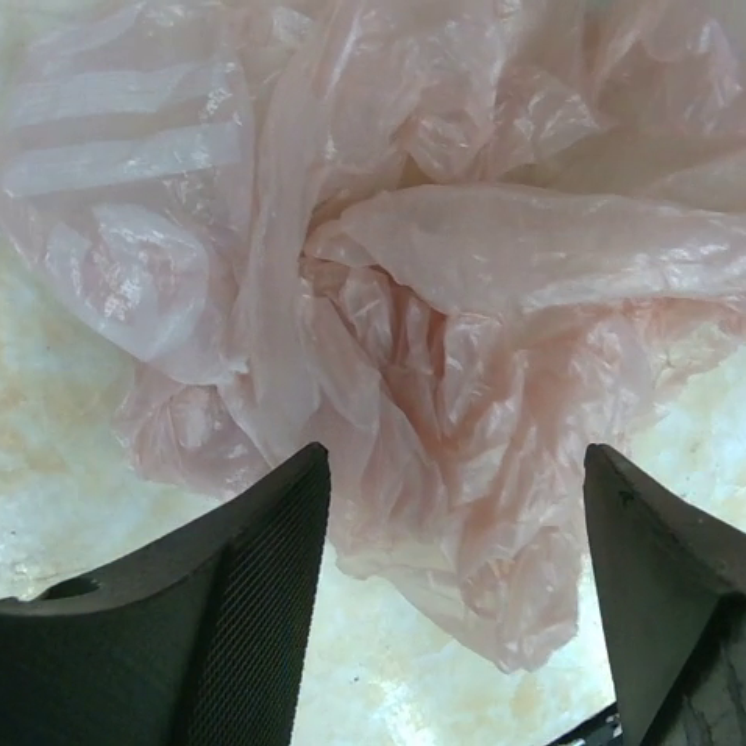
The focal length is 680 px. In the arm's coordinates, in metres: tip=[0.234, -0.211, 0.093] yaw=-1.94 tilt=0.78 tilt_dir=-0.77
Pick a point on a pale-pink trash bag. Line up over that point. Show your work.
Pale-pink trash bag: pixel (425, 219)
Spot straight below the gripper: (423, 436)
Gap right in the image ≈ -0.001 m
Gap up in the image ≈ 0.053 m
Image right, in the arm's axes = (cos(yaw), sin(yaw)) = (cos(-1.94), sin(-1.94)) = (-0.361, -0.933)
Image up, in the arm's axes = (-sin(yaw), cos(yaw)) = (0.933, -0.361)
Move = gap right × image right + gap up × image up = -0.001 × (-0.361, -0.933) + 0.053 × (0.933, -0.361) = (0.050, -0.018) m
New position = tip + move = (0.234, -0.211) + (0.050, -0.018) = (0.284, -0.229) m
Length of the move = √(0.050² + (-0.018)²) = 0.053 m
Lined up already (within 0.02 m)? 0.053 ≥ 0.02, so no
